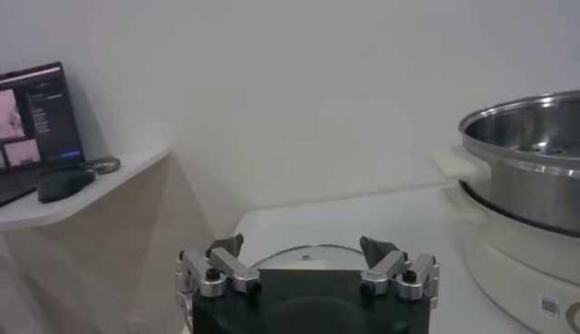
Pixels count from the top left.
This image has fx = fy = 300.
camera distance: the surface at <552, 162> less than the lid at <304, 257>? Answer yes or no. Yes.
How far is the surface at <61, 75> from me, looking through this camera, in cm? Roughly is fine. 74 cm.
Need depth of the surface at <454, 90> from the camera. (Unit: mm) 642 mm.
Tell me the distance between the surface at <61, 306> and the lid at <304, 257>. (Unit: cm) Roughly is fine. 104 cm.
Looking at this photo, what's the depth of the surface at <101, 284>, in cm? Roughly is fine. 99 cm.
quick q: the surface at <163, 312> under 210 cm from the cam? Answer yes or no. Yes.
